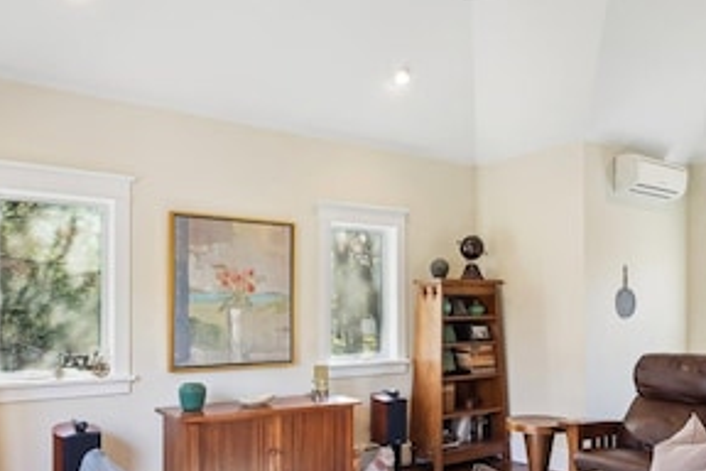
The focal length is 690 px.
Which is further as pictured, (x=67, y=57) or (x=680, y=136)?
(x=680, y=136)

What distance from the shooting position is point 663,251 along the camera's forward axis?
594 centimetres

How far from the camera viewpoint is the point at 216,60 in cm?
473

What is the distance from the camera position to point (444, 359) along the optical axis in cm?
570

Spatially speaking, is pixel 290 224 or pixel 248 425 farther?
pixel 290 224

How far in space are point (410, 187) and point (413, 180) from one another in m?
0.07

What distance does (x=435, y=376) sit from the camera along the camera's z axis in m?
5.48

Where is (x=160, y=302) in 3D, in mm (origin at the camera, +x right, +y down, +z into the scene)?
(-1275, 479, 4728)

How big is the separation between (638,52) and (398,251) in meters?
2.38

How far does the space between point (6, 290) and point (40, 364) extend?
19.3 inches

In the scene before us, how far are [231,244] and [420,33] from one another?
2019 mm

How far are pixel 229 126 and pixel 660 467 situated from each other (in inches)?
148

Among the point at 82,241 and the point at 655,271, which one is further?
the point at 655,271

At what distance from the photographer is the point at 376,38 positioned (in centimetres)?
495

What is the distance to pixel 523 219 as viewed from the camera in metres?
5.92

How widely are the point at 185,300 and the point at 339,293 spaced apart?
132 centimetres

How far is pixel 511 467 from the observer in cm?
550

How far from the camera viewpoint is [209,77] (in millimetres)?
4813

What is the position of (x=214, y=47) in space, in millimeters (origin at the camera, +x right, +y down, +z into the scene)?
(-861, -1172, 4646)

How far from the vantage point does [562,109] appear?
5.29m

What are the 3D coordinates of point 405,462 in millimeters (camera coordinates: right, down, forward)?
(453, 1900, 5517)
